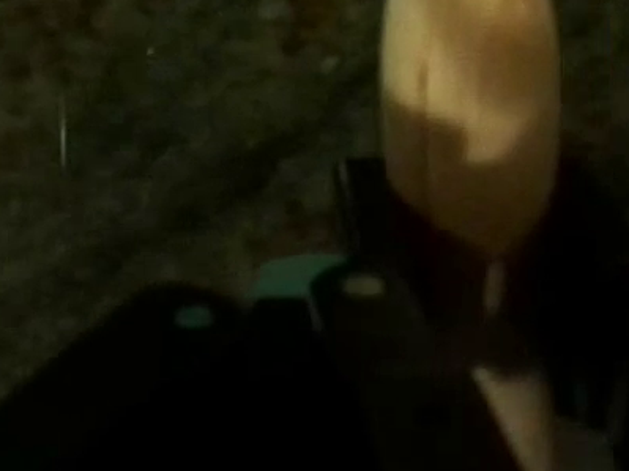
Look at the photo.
closer to camera (pixel 377,81 vs pixel 516,117) ... pixel 516,117
proximity winner pixel 404,109 vs pixel 51,273 ... pixel 404,109
measured depth of pixel 450,320 ... 16.6 cm
